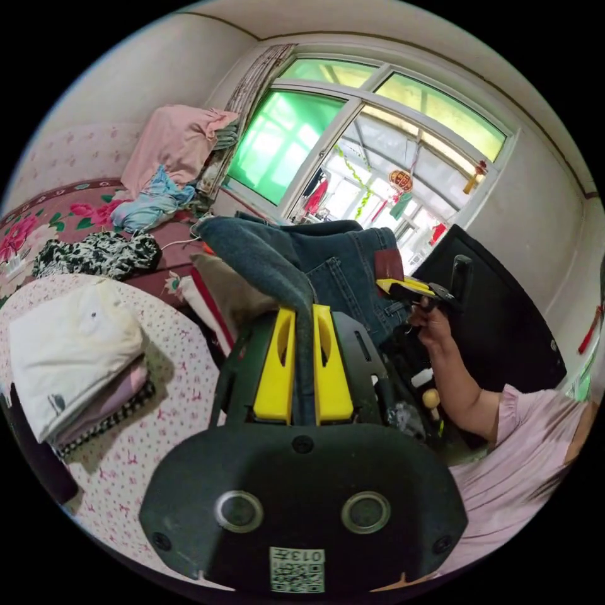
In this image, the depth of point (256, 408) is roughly 6 cm.
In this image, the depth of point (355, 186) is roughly 291 cm.
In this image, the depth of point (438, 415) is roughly 47 cm.
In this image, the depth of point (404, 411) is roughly 51 cm.
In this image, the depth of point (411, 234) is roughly 279 cm.
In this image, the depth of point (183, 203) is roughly 91 cm.
